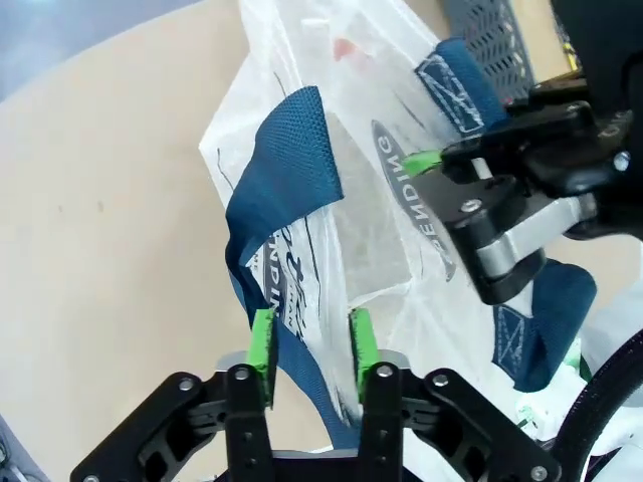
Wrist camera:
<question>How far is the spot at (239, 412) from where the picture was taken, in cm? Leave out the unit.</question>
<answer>9.0</answer>
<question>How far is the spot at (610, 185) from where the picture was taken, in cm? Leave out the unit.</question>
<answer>8.1</answer>
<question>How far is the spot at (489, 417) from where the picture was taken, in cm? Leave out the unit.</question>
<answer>8.6</answer>
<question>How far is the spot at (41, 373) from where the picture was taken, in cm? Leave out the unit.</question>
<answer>35.8</answer>
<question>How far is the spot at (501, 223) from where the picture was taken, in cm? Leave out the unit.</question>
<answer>9.7</answer>
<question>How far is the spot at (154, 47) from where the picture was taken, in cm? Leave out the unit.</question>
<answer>34.4</answer>
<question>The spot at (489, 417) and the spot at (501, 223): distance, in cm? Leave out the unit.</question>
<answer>5.6</answer>
